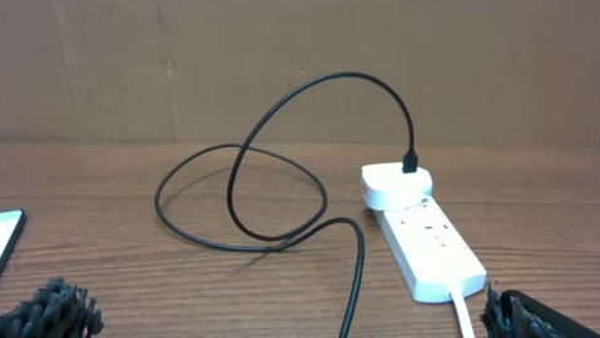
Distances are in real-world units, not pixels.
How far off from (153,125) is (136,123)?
27mm

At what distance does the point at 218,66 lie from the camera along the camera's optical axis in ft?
1.912

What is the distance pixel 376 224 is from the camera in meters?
0.441

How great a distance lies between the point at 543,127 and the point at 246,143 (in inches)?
19.72

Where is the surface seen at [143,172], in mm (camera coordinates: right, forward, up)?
(-207, 541, -5)

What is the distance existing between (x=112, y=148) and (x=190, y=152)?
12.0 cm

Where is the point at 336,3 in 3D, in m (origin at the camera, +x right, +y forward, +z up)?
(0.048, 0.541, 0.221)

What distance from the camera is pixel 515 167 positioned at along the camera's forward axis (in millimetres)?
562

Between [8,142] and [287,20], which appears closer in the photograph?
[287,20]

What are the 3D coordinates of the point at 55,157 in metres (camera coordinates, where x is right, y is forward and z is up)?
(-0.349, 0.579, 0.016)

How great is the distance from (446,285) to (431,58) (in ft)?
1.148

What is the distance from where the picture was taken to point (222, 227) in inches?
17.08

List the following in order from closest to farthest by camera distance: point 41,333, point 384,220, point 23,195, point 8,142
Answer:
point 41,333
point 384,220
point 23,195
point 8,142

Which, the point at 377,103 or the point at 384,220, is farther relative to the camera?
the point at 377,103

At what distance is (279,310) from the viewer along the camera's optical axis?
0.333m

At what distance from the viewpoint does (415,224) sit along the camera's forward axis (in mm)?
400

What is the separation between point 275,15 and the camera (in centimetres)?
55.0

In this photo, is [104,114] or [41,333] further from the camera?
[104,114]

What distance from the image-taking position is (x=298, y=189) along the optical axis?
0.507 meters

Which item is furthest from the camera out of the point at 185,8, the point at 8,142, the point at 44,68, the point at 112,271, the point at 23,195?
the point at 8,142

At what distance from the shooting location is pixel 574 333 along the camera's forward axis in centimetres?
7.3

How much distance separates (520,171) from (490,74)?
0.471 ft

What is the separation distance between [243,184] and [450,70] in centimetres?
33.1
